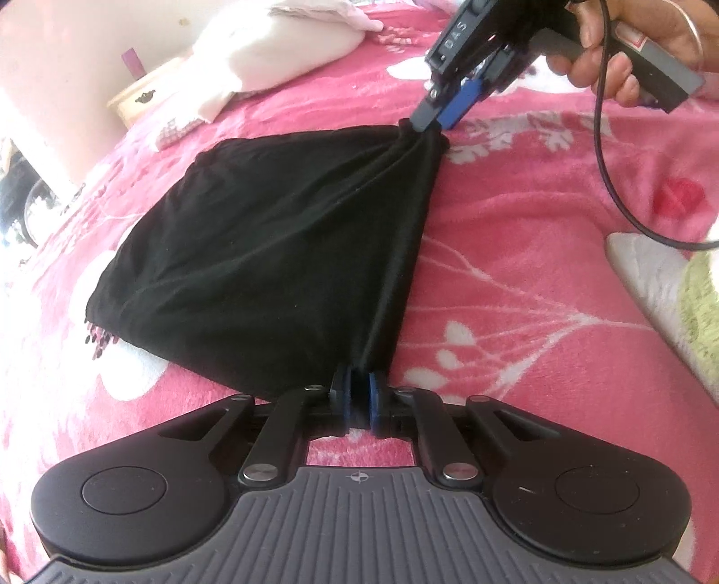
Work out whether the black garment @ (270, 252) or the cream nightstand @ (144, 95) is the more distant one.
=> the cream nightstand
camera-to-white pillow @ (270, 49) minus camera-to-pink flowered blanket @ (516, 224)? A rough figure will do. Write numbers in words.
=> twenty-one centimetres
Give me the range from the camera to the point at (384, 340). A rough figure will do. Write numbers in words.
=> sixteen centimetres
